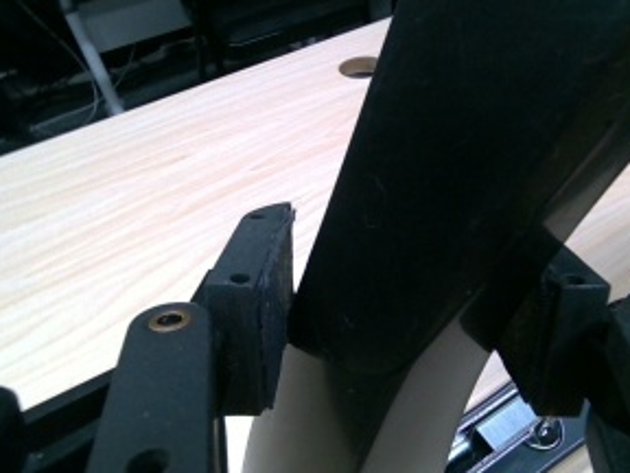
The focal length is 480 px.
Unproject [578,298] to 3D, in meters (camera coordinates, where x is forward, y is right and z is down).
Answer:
(0.074, 0.043, 0.010)

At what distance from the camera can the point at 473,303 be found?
0.071 metres

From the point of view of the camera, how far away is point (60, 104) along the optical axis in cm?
186.2

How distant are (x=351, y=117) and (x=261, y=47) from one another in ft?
2.850

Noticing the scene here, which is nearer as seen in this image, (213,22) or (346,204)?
(346,204)

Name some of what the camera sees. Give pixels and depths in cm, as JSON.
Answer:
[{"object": "strap", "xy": [438, 147], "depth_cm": 6.6}]

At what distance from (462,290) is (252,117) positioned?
1.358 ft

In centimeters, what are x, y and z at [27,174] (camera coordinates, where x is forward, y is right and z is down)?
(43.8, -25.1, -5.4)

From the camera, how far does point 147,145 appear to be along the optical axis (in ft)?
1.459

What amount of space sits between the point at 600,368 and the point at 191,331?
64 mm

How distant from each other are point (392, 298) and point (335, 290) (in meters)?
0.012

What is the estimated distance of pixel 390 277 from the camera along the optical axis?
0.075 metres

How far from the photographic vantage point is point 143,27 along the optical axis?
5.203ft

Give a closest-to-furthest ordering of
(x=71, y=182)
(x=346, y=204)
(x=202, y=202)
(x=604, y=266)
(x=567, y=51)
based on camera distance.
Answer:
1. (x=567, y=51)
2. (x=346, y=204)
3. (x=604, y=266)
4. (x=202, y=202)
5. (x=71, y=182)

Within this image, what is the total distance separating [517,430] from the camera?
0.205 metres

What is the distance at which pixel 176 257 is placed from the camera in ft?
1.104

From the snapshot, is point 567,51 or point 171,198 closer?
point 567,51

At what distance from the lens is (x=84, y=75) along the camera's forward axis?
1.893 m
